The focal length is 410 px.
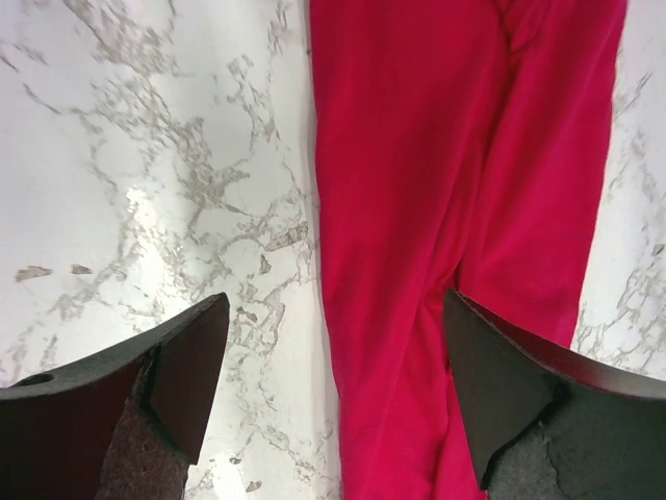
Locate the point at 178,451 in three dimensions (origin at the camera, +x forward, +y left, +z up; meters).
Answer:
(0.101, 0.040, -0.050)

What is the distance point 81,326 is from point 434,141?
0.692ft

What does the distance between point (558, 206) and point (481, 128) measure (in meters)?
0.08

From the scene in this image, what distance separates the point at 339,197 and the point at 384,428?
0.520ft

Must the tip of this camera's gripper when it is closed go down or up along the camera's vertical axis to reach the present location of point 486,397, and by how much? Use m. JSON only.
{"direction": "down", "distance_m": 0.019}

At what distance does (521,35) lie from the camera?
0.709ft

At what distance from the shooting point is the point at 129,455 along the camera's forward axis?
78 millimetres

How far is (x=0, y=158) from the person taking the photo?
0.18 m

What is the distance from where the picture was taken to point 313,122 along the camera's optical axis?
21.6 cm

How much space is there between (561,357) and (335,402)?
7.89 inches

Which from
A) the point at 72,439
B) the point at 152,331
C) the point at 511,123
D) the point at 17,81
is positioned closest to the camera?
the point at 72,439

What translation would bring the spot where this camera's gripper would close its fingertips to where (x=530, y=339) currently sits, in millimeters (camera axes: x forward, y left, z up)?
(-51, -48, -3)

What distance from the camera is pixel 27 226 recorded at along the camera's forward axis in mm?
193

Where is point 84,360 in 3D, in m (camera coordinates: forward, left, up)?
(0.086, 0.054, -0.023)

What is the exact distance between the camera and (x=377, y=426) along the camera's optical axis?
0.25 meters

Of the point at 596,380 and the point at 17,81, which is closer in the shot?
the point at 596,380

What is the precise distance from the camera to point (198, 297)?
22.3 cm

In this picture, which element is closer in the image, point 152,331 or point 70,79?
point 152,331

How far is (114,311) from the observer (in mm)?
214

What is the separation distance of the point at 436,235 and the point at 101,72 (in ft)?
0.61

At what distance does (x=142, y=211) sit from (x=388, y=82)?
5.59 inches

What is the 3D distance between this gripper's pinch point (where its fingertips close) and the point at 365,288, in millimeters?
87

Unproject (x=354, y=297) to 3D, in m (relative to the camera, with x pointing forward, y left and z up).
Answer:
(0.236, -0.009, -0.026)

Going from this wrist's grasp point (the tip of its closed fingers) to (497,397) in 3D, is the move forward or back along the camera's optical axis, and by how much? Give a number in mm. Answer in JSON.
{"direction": "back", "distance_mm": 51}

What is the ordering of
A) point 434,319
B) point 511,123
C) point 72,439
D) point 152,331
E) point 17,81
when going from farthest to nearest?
point 434,319, point 511,123, point 17,81, point 152,331, point 72,439

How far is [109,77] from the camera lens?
0.611 feet
